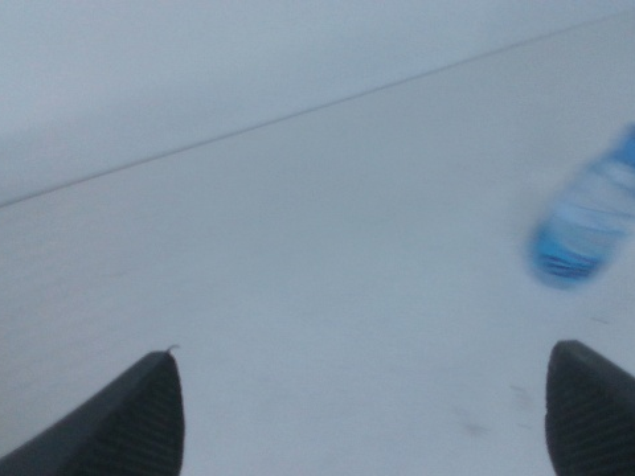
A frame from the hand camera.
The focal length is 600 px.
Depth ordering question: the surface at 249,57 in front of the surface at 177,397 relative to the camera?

no

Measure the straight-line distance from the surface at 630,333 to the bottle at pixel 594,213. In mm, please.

130 mm

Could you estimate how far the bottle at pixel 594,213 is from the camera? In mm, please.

440 mm

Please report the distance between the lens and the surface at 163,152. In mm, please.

603 mm

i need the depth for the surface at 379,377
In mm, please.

473 mm

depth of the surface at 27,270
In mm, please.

527 mm

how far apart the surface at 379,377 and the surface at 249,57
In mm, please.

309 mm

